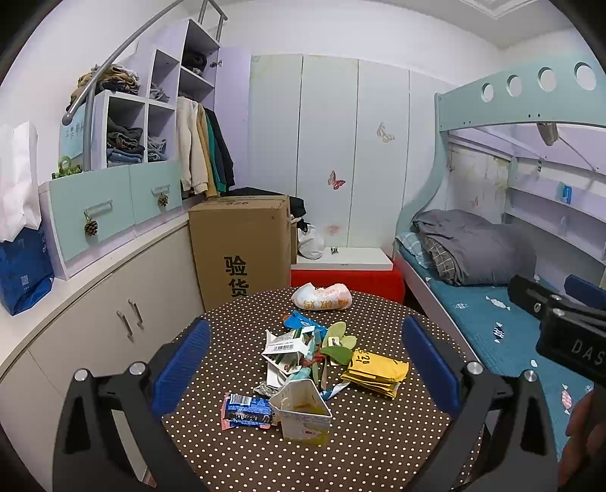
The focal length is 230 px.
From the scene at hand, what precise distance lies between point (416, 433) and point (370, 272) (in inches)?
50.12

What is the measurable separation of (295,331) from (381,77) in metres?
1.760

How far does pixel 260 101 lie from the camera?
136.5cm

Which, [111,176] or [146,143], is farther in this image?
[146,143]

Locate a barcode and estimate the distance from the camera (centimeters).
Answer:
[284, 346], 31.5 centimeters

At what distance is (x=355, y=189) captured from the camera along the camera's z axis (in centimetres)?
160.0

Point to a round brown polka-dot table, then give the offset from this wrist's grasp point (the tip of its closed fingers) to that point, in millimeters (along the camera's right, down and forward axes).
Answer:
[379,447], offset (95, 213, 78)

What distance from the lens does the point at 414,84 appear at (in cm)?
125.4

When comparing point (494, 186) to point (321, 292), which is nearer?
point (321, 292)

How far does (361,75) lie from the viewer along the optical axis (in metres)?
1.268

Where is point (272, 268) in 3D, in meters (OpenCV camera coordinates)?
(-0.149, 0.069, 1.055)

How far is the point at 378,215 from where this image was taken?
166.2 centimetres

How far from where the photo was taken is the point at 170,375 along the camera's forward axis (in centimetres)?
6.9

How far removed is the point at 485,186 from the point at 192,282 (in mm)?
2262

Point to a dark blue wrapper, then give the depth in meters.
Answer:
[246,411], 0.246 meters

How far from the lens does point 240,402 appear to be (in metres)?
0.258

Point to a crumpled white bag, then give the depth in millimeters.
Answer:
[322,297], 486 millimeters

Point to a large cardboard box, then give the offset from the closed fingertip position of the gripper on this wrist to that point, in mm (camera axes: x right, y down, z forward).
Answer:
(241,246), offset (-283, -63, 878)

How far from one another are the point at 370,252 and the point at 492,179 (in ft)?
4.325

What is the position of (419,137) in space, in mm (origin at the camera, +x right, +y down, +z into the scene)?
(843, -856, 1417)

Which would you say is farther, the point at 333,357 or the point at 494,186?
the point at 494,186

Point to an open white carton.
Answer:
(301,414)

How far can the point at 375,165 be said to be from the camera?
1.527 meters
